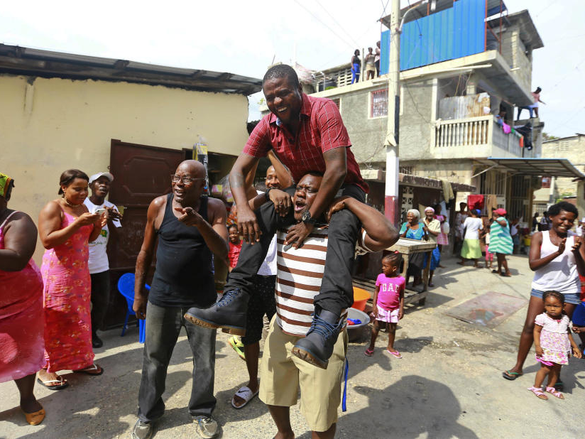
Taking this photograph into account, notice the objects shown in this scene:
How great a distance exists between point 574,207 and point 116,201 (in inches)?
220

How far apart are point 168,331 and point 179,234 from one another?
30.6 inches

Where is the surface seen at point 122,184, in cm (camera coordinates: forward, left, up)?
(460, 242, 50)

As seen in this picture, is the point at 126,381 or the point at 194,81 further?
the point at 194,81

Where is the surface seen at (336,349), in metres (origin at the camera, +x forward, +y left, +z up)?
(1.97, -0.25, -0.76)

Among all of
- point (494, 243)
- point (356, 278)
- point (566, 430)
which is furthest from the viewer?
point (494, 243)

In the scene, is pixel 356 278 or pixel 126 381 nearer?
pixel 126 381

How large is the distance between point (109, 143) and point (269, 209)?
366 centimetres

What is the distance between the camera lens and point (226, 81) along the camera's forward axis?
5.50 meters

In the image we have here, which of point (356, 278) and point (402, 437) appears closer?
point (402, 437)

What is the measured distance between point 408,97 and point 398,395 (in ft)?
46.3

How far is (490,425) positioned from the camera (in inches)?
120

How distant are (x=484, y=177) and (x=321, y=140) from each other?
1484cm

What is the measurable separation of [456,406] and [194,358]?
2.57m

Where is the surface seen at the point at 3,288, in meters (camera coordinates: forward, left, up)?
(2.52, 2.29, -0.54)

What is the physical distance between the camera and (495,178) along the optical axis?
50.2 ft

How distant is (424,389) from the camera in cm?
360

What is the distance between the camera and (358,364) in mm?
4108

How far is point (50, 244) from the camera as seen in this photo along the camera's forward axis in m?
3.02

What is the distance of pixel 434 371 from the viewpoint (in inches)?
160

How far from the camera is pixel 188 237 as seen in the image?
2.61 m

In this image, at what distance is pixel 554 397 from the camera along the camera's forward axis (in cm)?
359

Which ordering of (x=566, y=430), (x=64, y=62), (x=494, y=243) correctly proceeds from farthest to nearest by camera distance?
(x=494, y=243)
(x=64, y=62)
(x=566, y=430)
